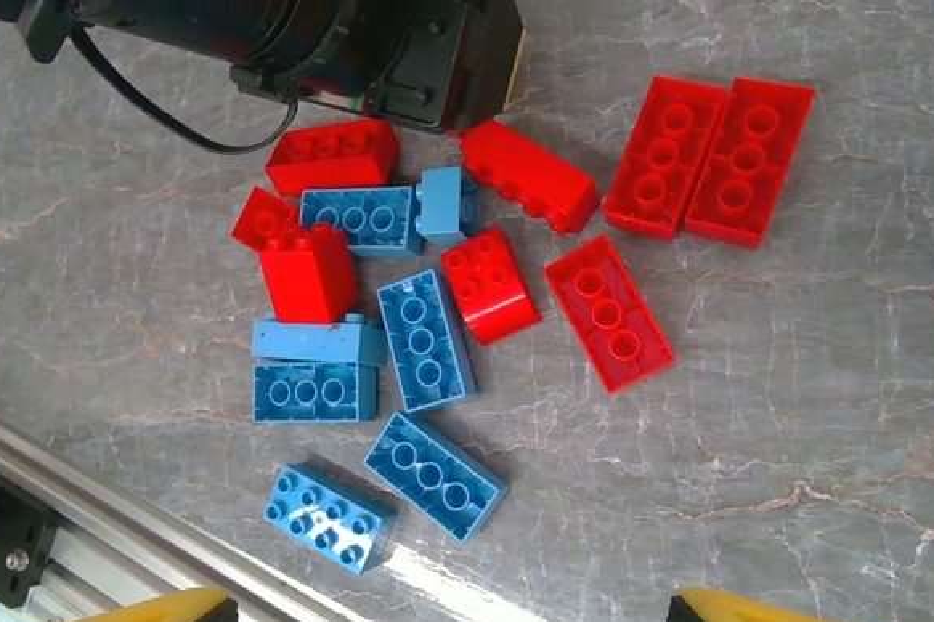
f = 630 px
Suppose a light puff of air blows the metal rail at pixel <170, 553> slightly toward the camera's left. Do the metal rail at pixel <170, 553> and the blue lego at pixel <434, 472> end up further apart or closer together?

further apart

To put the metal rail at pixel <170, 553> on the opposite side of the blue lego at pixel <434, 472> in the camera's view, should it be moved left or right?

right

